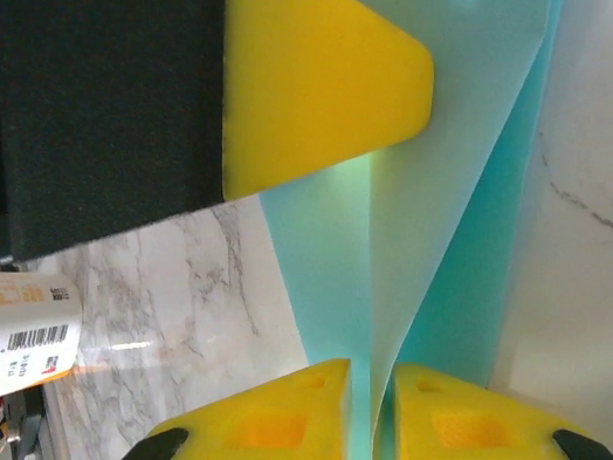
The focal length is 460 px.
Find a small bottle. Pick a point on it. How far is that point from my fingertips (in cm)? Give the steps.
Where the fingertips would meet: at (373, 384), depth ≈ 9.3 cm
Small bottle: at (39, 307), depth ≈ 24.8 cm
Forward = object depth − fingertip depth = 24.8 − 9.3 = 15.5 cm
Right of the fingertips ≈ -18.1 cm
Down from the fingertips ≈ 1.9 cm
Straight-line distance = √(forward² + right² + down²) = √(15.5² + (-18.1)² + 1.9²) = 23.9 cm
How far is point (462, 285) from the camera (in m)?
0.09
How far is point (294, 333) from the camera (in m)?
0.13
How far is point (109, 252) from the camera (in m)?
0.24
